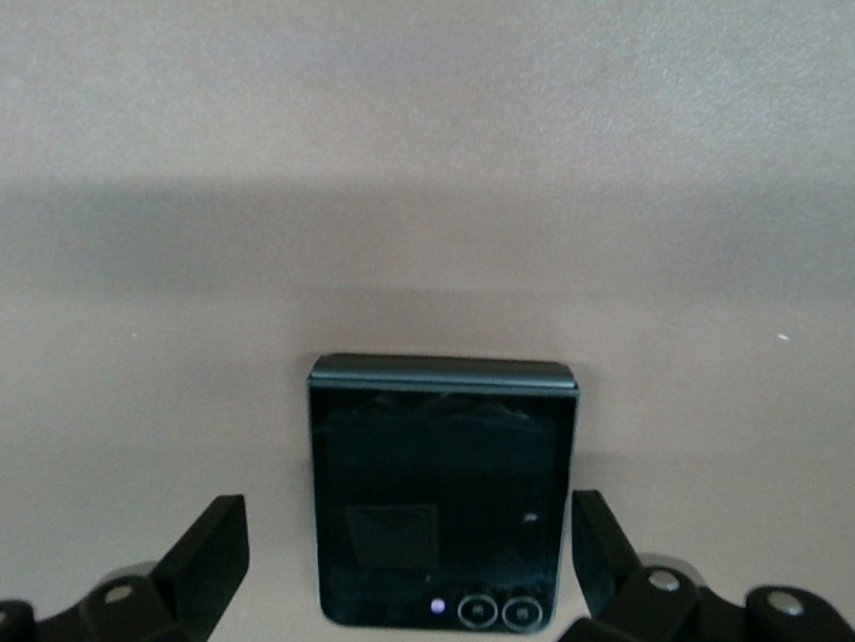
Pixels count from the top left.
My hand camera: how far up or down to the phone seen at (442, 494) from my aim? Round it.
up 1 cm

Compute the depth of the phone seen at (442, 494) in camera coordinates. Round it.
15 cm

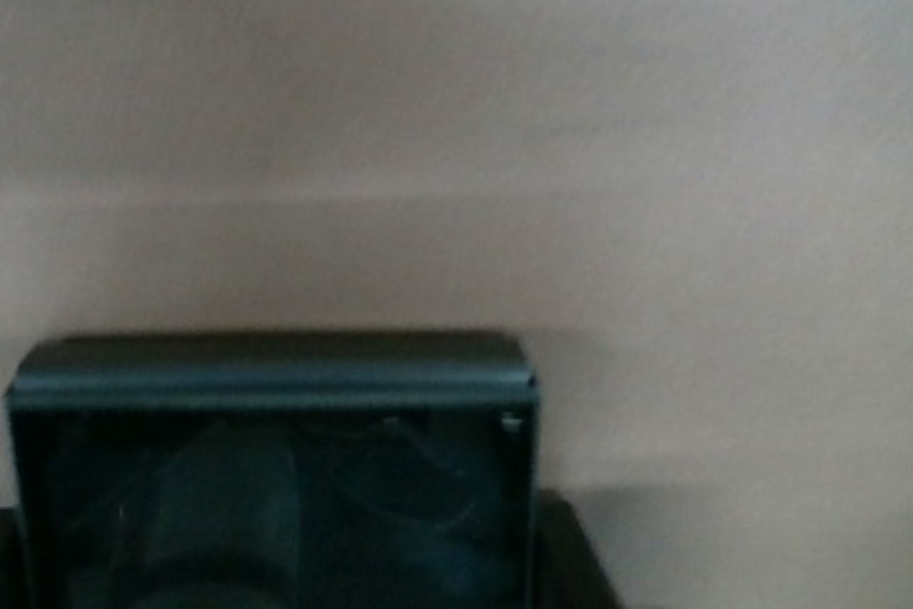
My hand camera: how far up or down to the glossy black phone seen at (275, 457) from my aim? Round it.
up 3 cm

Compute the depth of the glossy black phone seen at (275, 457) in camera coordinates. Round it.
12 cm

